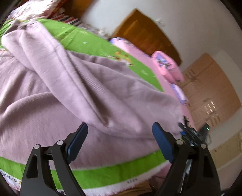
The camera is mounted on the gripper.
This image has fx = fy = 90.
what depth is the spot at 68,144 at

2.5 in

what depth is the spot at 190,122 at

44.2 in

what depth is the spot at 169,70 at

51.1 in

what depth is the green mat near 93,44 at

11.8 in

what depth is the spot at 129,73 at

11.1 in

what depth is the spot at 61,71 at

5.1 in

